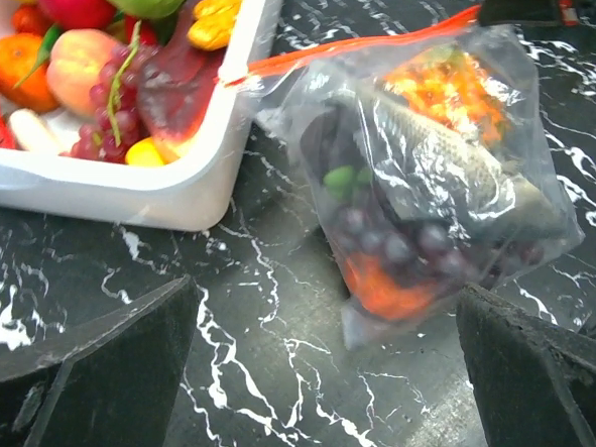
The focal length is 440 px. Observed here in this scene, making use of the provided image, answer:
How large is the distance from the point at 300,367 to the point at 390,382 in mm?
77

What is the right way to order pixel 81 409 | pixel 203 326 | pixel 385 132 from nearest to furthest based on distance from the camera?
pixel 81 409, pixel 385 132, pixel 203 326

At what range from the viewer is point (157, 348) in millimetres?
119

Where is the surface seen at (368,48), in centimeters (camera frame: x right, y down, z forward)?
(5.3, -13.1, 32.6)

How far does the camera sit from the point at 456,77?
30.8cm

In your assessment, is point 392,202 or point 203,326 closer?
point 392,202

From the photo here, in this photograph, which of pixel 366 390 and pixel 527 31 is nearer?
pixel 366 390

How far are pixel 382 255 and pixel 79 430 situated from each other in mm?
242

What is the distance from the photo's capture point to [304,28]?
51.5 cm

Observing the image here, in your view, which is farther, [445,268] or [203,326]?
[203,326]

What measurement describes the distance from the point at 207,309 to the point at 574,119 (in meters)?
0.427

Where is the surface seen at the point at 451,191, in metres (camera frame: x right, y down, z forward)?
(0.097, -0.020, 0.270)

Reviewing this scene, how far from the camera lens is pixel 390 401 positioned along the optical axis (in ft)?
1.158

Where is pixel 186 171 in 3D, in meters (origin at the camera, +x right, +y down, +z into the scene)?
(-0.069, -0.033, 0.280)

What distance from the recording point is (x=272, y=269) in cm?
40.2

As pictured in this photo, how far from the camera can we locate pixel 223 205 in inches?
15.73

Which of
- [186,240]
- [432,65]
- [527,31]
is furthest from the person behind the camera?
[527,31]

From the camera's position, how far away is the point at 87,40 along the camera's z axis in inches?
16.48

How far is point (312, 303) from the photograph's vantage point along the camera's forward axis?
38.8 centimetres

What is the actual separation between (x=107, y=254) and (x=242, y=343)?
0.154 m

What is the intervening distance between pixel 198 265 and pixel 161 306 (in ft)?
0.957

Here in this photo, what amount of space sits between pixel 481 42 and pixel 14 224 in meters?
0.447

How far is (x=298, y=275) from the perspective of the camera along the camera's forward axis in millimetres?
399
